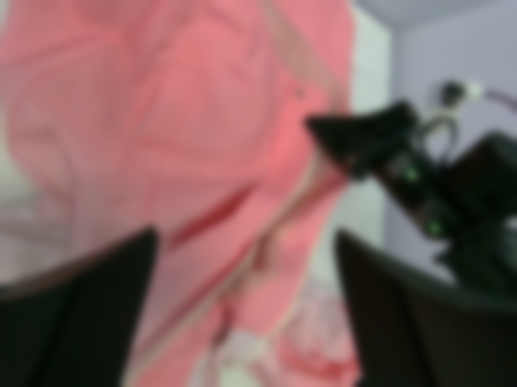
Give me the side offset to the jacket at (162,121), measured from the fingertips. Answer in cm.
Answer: 9.2cm left.
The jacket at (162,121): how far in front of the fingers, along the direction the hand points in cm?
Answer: 17.5cm.
